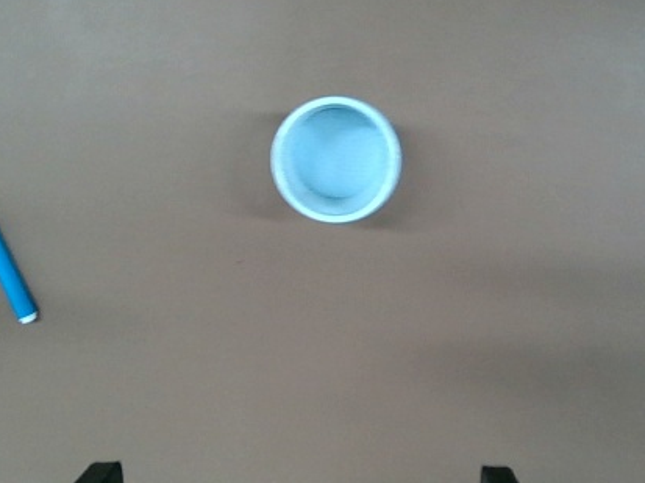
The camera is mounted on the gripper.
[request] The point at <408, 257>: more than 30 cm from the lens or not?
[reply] yes
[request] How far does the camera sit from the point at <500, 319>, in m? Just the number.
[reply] 0.554
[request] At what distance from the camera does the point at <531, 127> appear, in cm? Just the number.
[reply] 51.9
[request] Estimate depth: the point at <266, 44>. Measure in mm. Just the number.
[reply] 516
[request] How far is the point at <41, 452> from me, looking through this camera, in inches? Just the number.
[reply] 23.6
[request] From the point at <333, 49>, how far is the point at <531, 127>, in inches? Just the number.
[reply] 7.2
